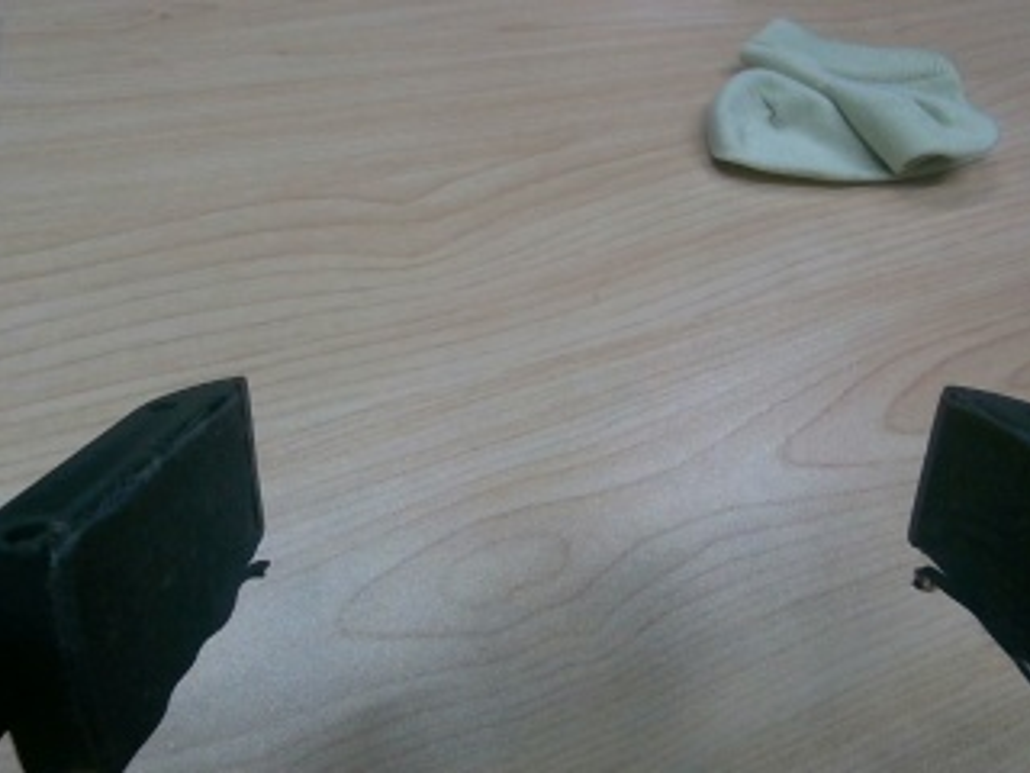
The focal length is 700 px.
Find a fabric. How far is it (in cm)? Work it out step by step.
Location: (841, 111)
Edges: (729, 85), (993, 143)
Span in the image = sqrt((993 - 729)**2 + (143 - 85)**2) = 270 px
Real span ~ 8.4 cm
Distance = focal length * real span / span in the image = 700 * 8.4 / 270 = 21.8 cm
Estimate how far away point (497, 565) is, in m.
0.133
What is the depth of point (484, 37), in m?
0.287
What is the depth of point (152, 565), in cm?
6.8
